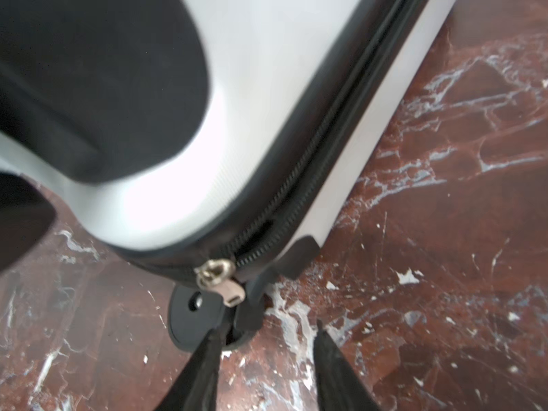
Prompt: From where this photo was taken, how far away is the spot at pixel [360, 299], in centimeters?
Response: 16.3

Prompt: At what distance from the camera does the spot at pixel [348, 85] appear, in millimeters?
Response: 98

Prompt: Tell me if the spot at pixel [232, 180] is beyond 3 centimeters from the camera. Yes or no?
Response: Yes.

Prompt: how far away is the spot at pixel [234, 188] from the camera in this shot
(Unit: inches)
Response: 2.7

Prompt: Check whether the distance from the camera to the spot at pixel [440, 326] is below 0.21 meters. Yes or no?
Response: Yes.

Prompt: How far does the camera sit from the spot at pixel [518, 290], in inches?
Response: 5.5

